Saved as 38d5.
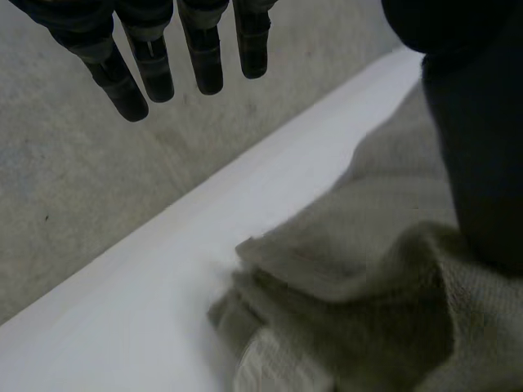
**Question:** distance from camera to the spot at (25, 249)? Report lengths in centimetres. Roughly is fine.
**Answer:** 50

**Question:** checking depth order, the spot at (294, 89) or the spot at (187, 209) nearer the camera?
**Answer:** spot at (187, 209)

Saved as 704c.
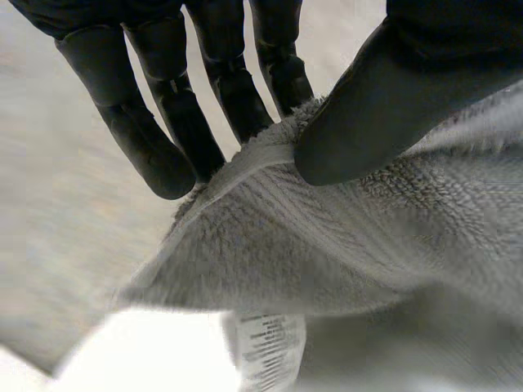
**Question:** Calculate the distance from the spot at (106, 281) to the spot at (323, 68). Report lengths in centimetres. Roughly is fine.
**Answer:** 60

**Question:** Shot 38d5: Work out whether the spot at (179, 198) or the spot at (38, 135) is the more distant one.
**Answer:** spot at (179, 198)

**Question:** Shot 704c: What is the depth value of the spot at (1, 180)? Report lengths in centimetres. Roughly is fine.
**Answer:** 49

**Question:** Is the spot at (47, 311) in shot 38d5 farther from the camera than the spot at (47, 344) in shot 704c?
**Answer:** no

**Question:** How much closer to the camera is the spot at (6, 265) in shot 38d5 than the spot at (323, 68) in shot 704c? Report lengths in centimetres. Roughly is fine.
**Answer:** 19

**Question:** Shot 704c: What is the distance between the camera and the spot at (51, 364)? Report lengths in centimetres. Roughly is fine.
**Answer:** 54

